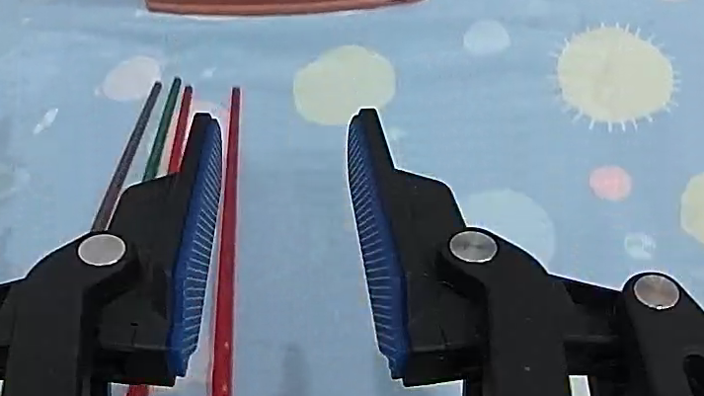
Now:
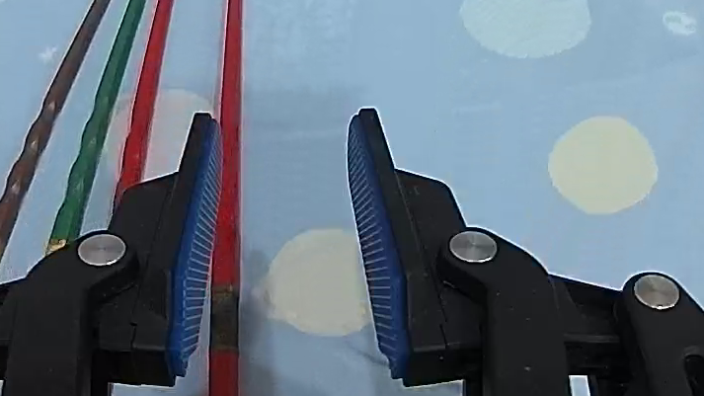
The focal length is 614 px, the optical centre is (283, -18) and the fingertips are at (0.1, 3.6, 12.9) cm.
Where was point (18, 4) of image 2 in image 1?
[30, 199]
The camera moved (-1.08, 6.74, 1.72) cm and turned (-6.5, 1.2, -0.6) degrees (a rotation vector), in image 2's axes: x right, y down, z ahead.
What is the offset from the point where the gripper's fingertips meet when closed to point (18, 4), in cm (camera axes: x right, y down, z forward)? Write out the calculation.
Same point in image 1: (30, 199)
Lens distortion: too large to triangulate
Depth ≈ 27.6 cm
Right of the camera ≈ -12.8 cm
Down from the camera ≈ 1.1 cm
Offset = (right, down, depth) - fingertips = (-12.8, 1.1, 27.6) - (0.1, 3.6, 12.9) = (-12.9, -2.5, 14.7) cm
If I closed now, would that point be between the fingertips? no
